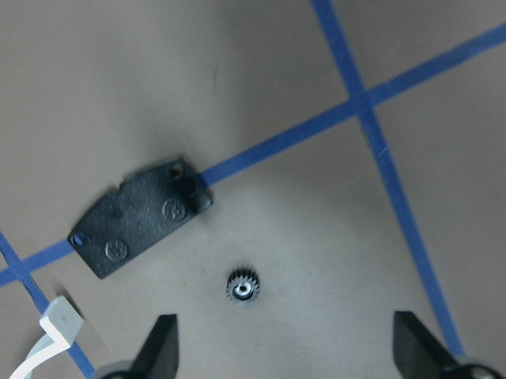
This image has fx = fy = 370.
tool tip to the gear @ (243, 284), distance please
About 9.0 cm.
